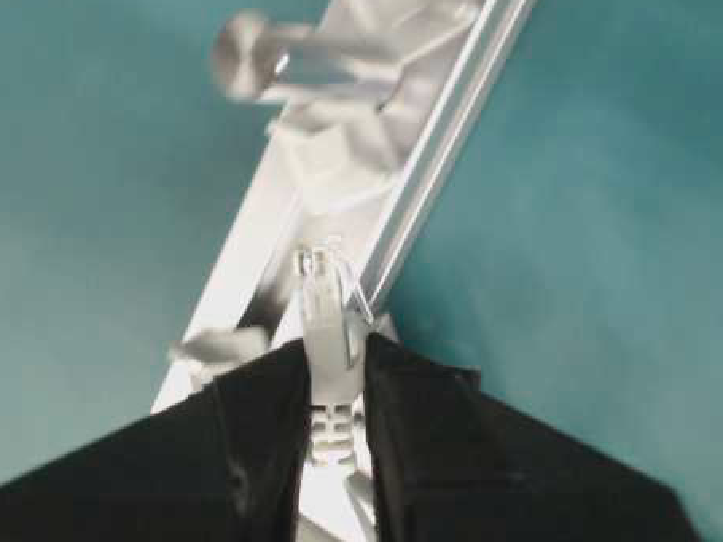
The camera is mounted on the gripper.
Query: camera to the point at 453,23 distance pls
I need it in centimeters.
Result: around 18.8 centimeters
Query: How far off is the point at 247,294 from whoever took this picture, in centimeters?
Result: around 21.2 centimeters
Query: So how far away from us is the point at 663,514 in this picture, in centimeters?
Result: around 8.4 centimeters
Query: Need to know if the point at 394,29 is further from the camera than the point at 507,515. (yes/no)
Result: yes
